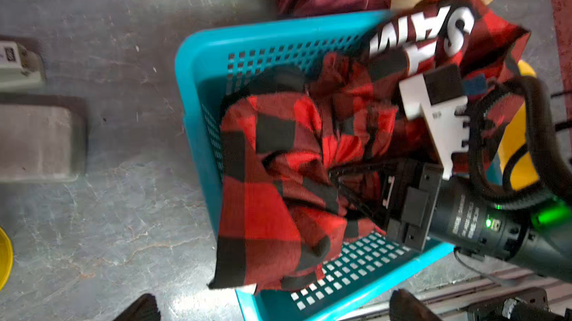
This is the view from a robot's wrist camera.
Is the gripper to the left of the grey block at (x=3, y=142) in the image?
no
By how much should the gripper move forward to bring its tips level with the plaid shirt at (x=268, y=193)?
around 0.069 m
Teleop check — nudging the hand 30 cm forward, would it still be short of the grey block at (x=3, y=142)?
no
